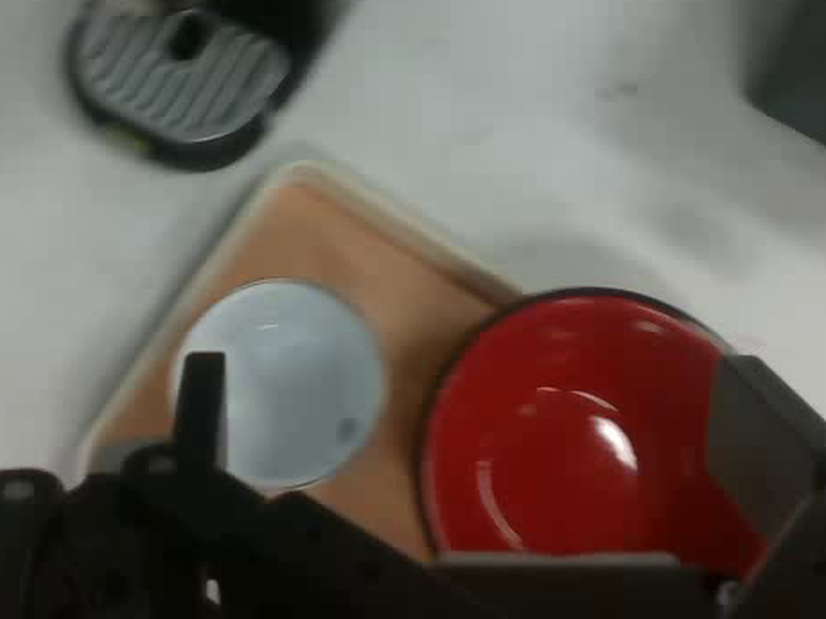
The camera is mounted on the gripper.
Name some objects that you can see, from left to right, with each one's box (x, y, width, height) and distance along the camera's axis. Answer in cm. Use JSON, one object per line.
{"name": "brown tray", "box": [81, 161, 440, 401], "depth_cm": 52.9}
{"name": "white bowl", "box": [174, 282, 212, 208], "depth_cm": 49.3}
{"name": "red bowl", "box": [422, 291, 343, 285], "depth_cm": 50.0}

